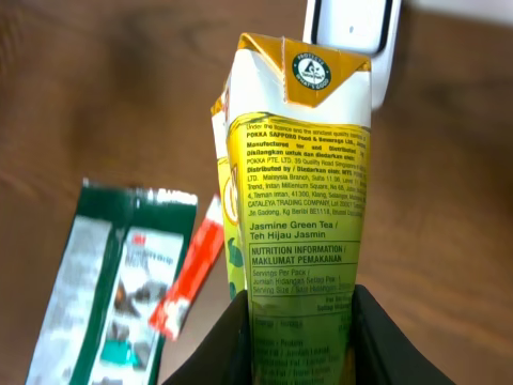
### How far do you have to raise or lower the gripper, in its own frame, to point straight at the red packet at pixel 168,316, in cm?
18.6 cm down

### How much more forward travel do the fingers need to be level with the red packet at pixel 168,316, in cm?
19.0 cm

